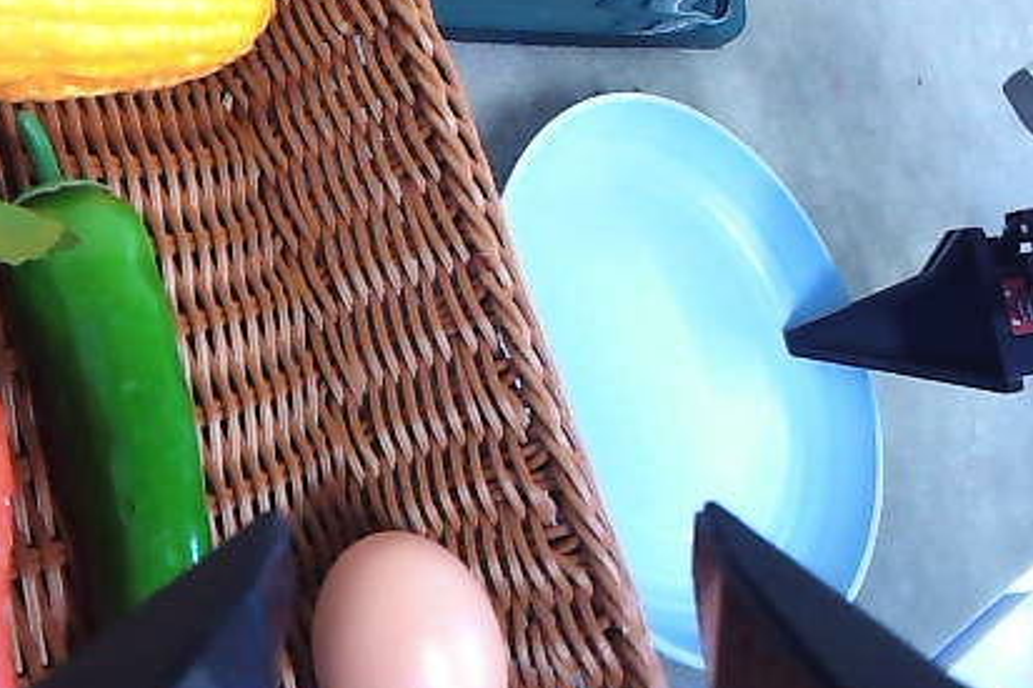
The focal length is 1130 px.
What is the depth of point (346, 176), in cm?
30.6
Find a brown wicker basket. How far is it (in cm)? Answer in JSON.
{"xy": [311, 183], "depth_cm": 31.0}
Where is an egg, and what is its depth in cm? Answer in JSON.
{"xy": [411, 654], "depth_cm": 25.7}
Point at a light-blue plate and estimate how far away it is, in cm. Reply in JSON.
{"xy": [671, 258], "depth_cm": 44.4}
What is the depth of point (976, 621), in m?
0.512
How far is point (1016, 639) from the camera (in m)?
0.526
